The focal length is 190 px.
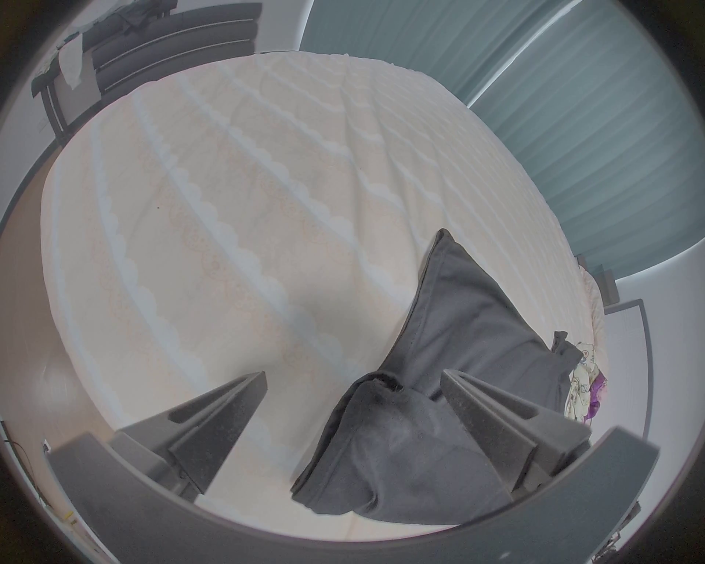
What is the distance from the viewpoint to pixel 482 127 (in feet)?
1.95

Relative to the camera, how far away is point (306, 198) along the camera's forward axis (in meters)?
0.16

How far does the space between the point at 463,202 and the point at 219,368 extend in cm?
36.0

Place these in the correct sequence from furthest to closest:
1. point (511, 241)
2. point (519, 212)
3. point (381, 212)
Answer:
point (519, 212) → point (511, 241) → point (381, 212)

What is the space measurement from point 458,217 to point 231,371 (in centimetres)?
30.7

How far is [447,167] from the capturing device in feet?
0.92

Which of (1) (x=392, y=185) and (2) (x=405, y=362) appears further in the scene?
(1) (x=392, y=185)

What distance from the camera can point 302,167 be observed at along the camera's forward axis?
0.17m

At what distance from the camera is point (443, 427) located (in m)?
0.13

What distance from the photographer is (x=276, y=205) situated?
0.490 feet

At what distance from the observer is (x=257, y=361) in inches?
4.47

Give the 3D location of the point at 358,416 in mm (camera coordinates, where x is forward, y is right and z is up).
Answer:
(121, 5, -97)

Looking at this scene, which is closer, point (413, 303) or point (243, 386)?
point (243, 386)

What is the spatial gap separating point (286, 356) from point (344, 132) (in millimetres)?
258

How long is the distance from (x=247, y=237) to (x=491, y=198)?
438 mm

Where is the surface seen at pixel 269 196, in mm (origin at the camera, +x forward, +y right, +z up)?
(149, -71, 75)

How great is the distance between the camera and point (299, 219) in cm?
15.3

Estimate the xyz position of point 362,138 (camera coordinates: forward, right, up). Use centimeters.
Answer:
(21.7, 1.4, 19.3)

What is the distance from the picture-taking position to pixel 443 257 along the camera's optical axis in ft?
0.63

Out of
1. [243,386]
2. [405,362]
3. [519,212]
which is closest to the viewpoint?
[243,386]

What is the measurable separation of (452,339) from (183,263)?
24.0 cm

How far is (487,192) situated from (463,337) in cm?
32.7

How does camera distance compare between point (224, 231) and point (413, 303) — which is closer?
point (224, 231)
